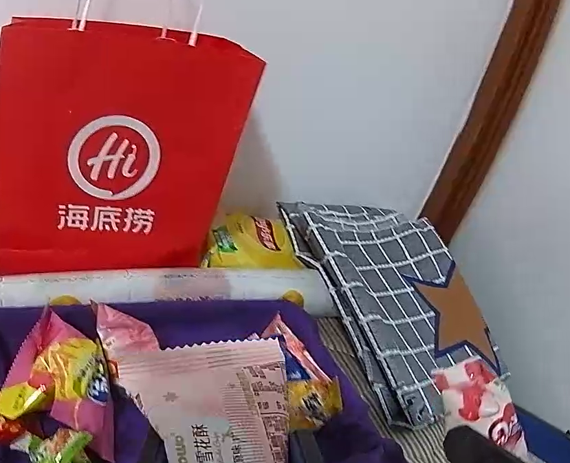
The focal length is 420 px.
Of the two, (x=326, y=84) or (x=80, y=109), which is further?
(x=326, y=84)

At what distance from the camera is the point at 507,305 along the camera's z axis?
2.115 feet

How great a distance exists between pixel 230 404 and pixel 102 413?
210 millimetres

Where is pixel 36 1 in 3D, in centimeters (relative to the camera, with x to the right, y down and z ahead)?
(-23.3, -25.5, 33.2)

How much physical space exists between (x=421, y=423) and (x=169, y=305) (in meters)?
0.28

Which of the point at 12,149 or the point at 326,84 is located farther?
the point at 326,84

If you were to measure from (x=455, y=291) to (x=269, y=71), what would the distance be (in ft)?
1.31

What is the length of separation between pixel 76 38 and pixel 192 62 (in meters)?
0.10

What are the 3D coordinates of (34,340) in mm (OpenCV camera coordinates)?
(-188, 75, 270)

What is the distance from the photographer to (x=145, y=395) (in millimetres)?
106

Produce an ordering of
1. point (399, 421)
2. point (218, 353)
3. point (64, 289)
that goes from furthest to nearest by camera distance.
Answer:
point (399, 421), point (64, 289), point (218, 353)

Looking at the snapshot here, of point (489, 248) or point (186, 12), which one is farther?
point (489, 248)

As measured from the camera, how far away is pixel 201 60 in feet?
1.11

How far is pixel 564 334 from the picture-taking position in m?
0.55

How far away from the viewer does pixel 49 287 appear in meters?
0.34

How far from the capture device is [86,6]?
0.35 meters

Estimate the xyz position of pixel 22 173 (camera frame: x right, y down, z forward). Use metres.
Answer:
(-0.230, -0.064, 0.326)

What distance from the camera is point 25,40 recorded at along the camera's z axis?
26.4 centimetres

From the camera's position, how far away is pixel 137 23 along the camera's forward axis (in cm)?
40.0

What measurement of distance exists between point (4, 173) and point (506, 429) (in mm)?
409

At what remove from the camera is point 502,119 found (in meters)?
0.65

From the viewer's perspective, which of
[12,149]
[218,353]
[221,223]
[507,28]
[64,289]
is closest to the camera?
[218,353]

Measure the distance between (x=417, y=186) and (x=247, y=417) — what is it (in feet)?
2.29
